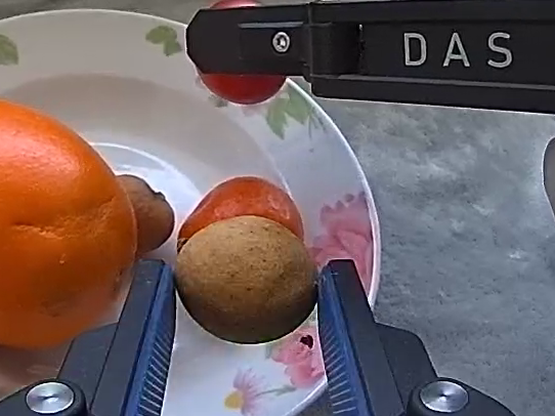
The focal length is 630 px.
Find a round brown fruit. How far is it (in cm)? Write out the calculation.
Location: (245, 278)
Edge pixels: (231, 219), (262, 342)
Span in pixels = √((262 − 231)² + (342 − 219)²) = 127 px
True span ≈ 2.5 cm
Depth = focal length × true span ÷ span in pixels = 630 × 2.5 ÷ 127 = 12.4 cm
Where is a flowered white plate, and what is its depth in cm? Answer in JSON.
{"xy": [114, 75], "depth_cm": 24.5}
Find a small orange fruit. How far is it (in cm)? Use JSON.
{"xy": [11, 222], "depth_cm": 13.8}
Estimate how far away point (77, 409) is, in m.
0.076
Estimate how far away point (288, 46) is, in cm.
15.2
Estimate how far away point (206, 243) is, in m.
0.119
